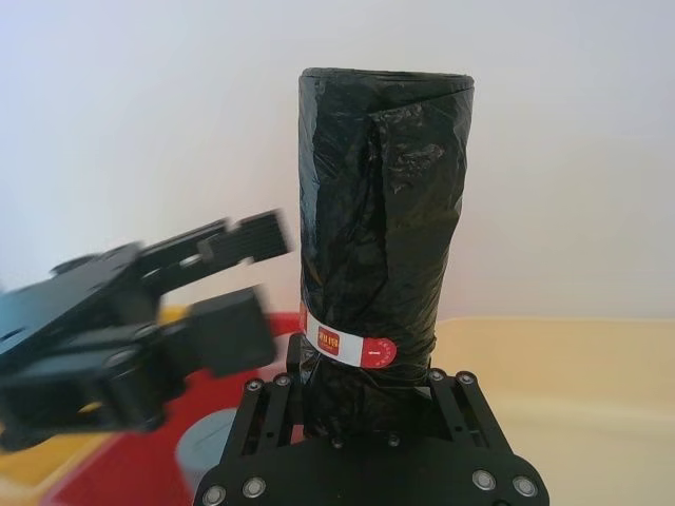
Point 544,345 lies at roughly 0.336 m from the camera.
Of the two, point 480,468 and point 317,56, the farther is point 317,56.
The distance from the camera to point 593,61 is 0.322 m.
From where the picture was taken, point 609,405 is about 0.329 m away.
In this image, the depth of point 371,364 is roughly 0.116 m.
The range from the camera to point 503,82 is 0.348 m.
